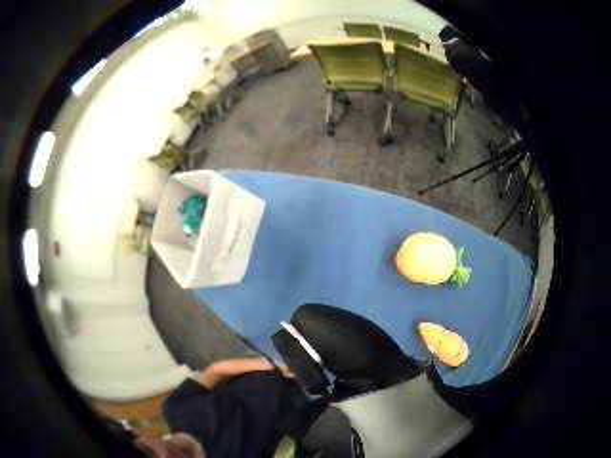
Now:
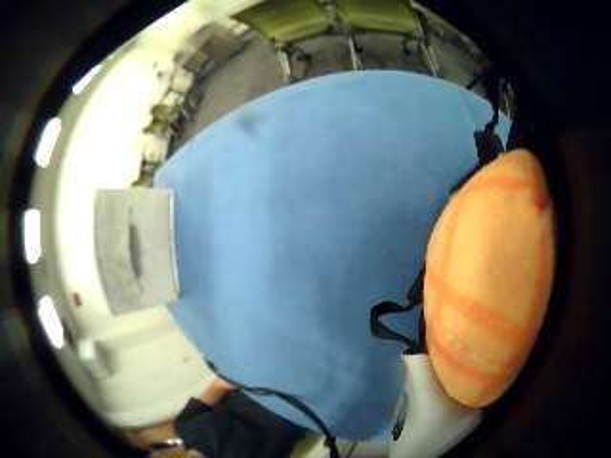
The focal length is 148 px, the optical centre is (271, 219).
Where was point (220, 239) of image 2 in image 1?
[312, 244]
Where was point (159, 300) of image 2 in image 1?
[228, 277]
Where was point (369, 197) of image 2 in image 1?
[385, 243]
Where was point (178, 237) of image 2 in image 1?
[261, 234]
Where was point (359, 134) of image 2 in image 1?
[388, 222]
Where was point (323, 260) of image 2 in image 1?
[366, 261]
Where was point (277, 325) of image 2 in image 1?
[336, 291]
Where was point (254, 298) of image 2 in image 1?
[326, 277]
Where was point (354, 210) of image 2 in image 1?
[380, 246]
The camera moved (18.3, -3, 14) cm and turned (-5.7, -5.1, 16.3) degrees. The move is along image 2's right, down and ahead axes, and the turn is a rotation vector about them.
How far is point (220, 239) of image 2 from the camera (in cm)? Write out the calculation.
Match in image 1: (312, 244)
Lens distortion: small
With the camera's turn undone = (312, 244) rotated by (5.7, 5.1, -16.3) degrees = (330, 215)
Shift in x = 330 − 220 = 110 px
Pixels from centre = 330 − 271 = 59 px
Depth = (focal length × move right − pixels from centre × move ahead) ÷ shift = (148 × 18.3 − 59 × 14) ÷ 110 = (2708.4 − 826) ÷ 110 = 1882.4 ÷ 110 = 17.1 cm
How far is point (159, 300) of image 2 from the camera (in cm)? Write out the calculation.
Match in image 1: (228, 277)
Lens distortion: too large to triangulate
Depth by eye ≈ 21.9 cm
